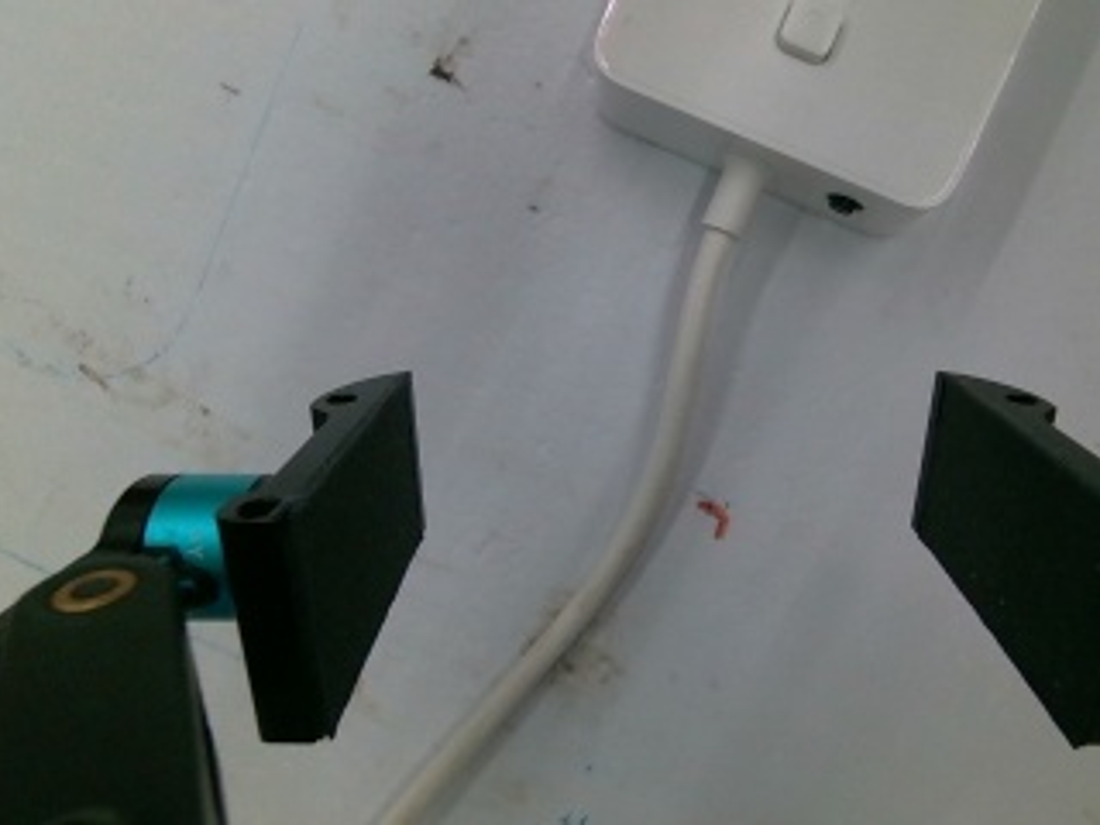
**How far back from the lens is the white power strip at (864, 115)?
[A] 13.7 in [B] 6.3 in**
B

